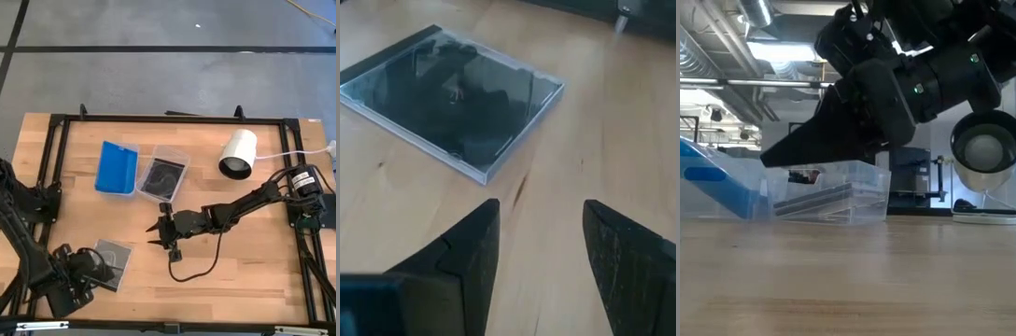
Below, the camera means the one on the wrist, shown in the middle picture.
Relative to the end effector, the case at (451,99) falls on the left.
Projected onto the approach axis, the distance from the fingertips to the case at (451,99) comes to 14.7 centimetres.
